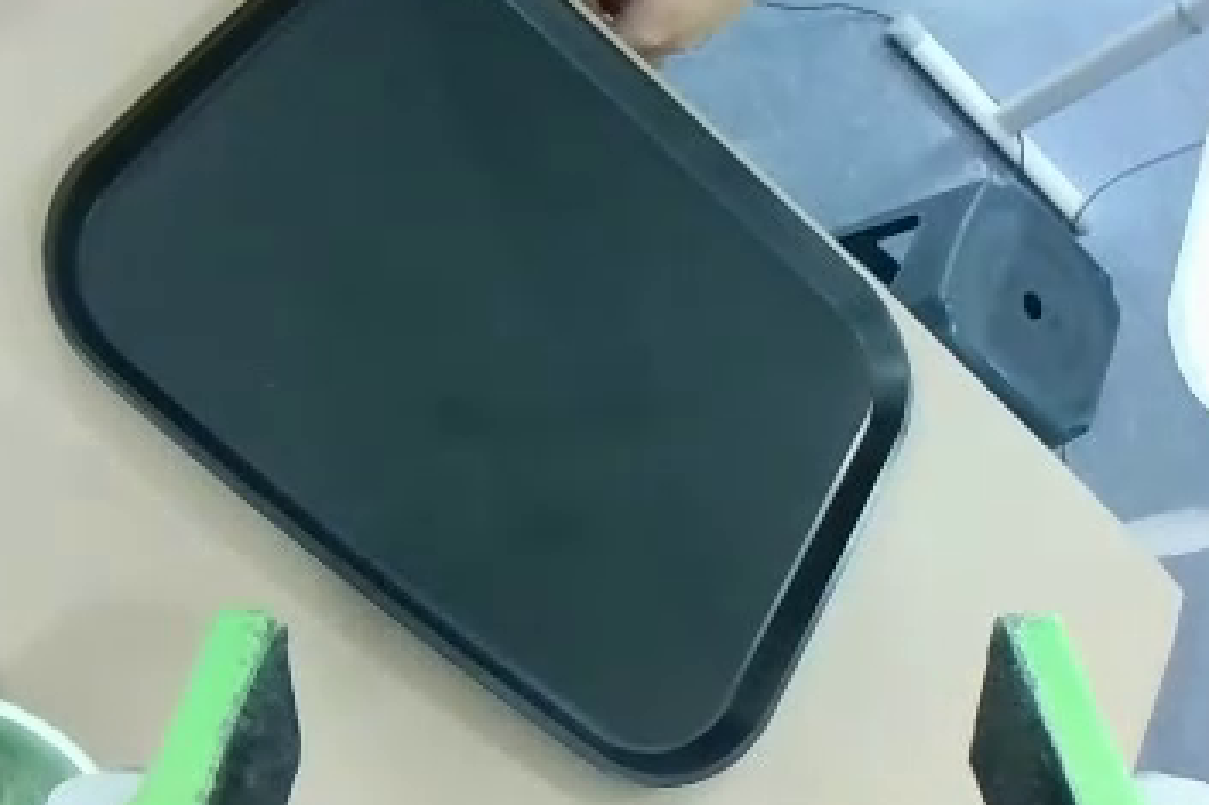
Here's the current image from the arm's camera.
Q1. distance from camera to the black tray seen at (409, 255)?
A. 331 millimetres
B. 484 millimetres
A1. B

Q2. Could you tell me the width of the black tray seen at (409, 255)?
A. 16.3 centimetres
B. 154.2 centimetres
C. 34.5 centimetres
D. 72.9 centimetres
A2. C

